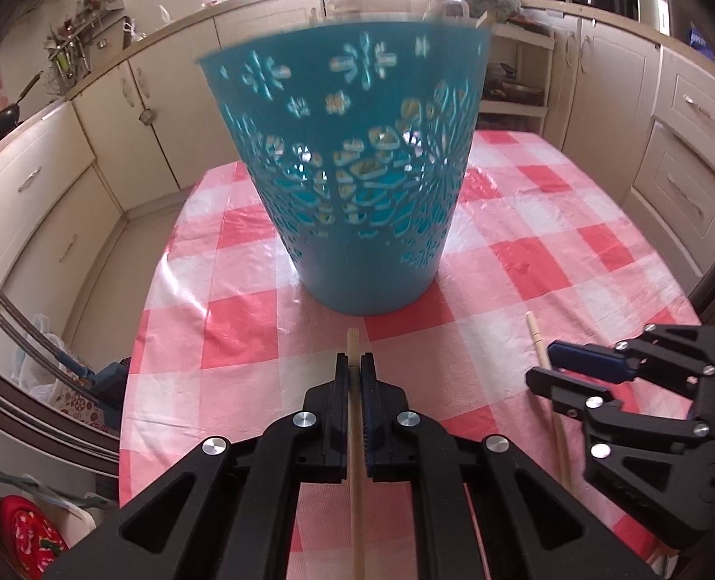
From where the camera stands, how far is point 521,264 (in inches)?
7.76

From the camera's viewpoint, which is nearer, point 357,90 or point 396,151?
point 357,90

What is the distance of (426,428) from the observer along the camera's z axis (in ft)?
0.238

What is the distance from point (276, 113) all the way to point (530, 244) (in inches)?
8.47

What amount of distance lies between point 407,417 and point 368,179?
81 millimetres

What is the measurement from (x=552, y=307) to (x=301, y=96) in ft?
0.645

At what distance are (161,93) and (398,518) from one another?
126.8 cm

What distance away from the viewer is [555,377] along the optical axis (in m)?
0.115

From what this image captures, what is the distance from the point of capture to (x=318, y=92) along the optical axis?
0.071 metres

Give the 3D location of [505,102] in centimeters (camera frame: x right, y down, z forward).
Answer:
(48.6, -60.6, 70.7)

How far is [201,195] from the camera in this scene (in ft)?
0.954

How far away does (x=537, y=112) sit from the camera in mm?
730

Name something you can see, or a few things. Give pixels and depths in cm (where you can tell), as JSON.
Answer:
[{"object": "teal cut-out basket", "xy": [352, 181], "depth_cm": 9.9}, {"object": "red-checked table", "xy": [564, 246], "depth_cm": 20.5}, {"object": "wooden chopstick", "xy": [354, 454]}]

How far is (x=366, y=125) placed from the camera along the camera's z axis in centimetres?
8.1

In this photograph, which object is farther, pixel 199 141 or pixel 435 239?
pixel 199 141

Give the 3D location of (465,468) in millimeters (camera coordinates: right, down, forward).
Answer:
(28, 46, 61)

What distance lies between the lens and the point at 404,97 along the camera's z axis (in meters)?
0.075
